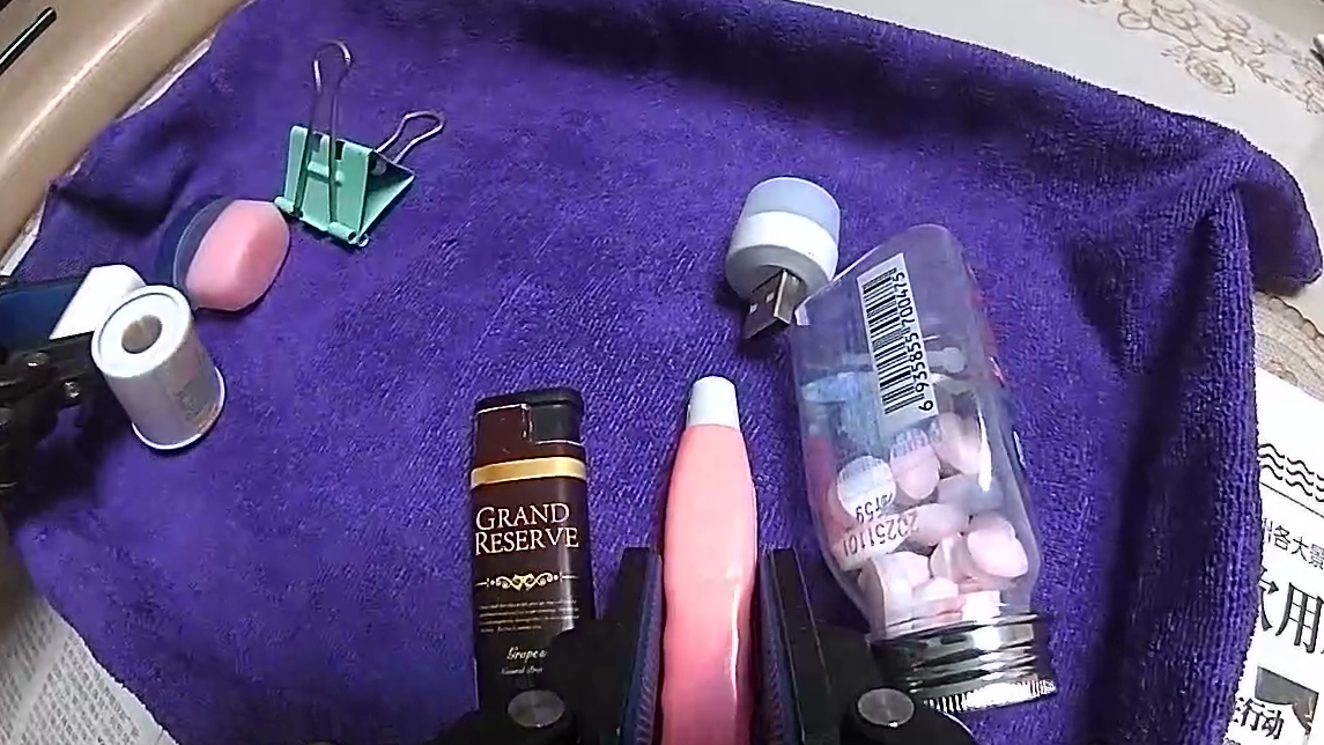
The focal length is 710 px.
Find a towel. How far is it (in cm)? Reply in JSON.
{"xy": [581, 89], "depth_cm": 19.9}
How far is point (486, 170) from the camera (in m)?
0.186
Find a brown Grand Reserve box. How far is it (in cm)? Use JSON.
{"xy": [529, 540], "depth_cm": 12.3}
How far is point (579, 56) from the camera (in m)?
0.197
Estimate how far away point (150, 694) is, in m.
0.112
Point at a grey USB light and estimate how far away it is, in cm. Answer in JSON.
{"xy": [783, 251], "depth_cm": 13.9}
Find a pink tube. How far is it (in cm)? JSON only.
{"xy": [710, 563], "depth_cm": 11.6}
